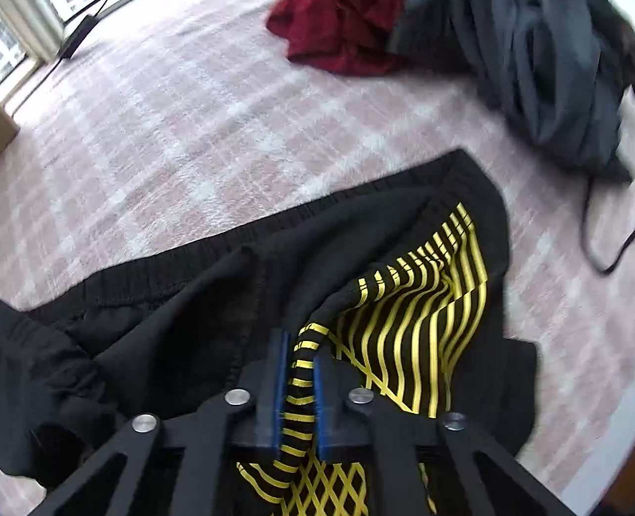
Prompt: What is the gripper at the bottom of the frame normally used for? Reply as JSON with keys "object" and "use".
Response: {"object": "gripper", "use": "grasping and moving objects"}

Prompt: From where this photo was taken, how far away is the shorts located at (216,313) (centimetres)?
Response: 14.0 cm.

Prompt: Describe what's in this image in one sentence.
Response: A two-fingered gripper is over a black elastic-waist garment with yellow stripes on a checked fabric surface, with more clothes piled near the top right.

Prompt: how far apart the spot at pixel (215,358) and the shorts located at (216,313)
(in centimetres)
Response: 2.3 cm.

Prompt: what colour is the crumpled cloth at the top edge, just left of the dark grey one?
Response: dark red

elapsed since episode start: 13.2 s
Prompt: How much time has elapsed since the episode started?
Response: 13.2 s

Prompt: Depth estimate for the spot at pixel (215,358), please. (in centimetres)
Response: 13.7 cm.

